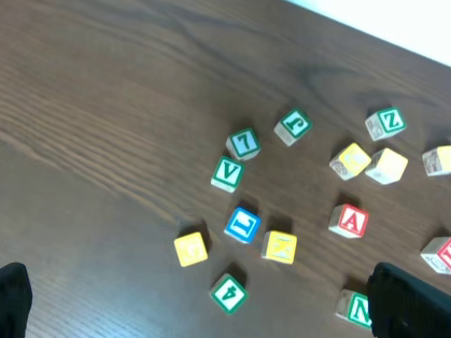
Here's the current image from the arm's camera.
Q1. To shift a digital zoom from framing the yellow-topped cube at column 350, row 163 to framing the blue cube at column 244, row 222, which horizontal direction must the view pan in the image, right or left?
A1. left

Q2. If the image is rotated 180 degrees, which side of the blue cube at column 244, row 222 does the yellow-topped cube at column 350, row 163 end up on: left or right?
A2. left

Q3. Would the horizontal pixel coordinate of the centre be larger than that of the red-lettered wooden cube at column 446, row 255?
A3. no

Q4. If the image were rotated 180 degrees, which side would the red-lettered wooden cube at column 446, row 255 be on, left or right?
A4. left

